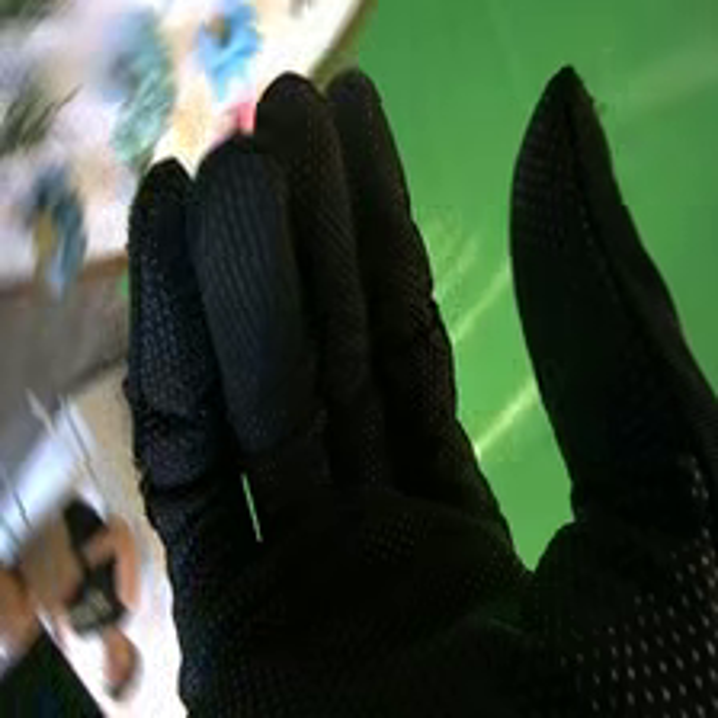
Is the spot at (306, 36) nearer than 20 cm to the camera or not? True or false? False.
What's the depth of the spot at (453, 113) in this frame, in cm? 80.3 cm.
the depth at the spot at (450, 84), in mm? 797 mm.
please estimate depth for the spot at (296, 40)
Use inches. 13.9 in.
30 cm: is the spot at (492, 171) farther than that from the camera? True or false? True.
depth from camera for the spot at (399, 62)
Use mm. 806 mm.
